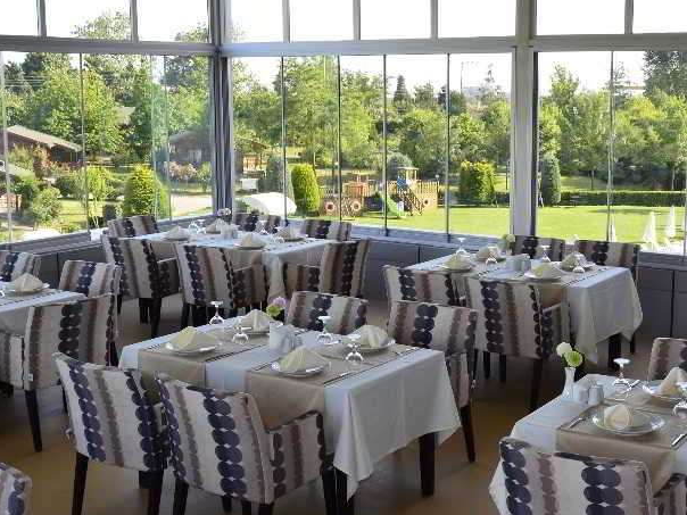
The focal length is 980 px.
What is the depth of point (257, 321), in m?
5.324
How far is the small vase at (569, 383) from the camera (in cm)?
424.0
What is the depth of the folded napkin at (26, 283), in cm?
640.4
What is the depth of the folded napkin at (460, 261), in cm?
717.7
